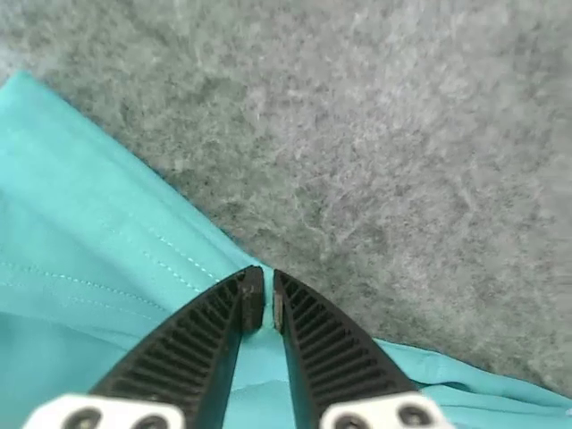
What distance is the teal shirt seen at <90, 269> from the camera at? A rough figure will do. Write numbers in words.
fifteen centimetres

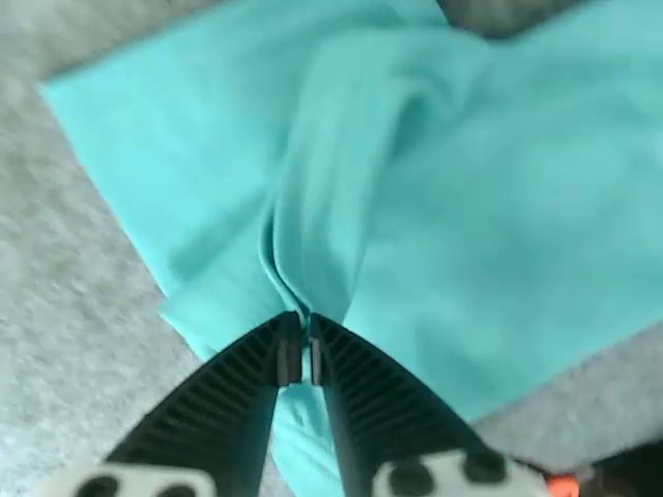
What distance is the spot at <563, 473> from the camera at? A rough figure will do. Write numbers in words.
twenty-seven centimetres

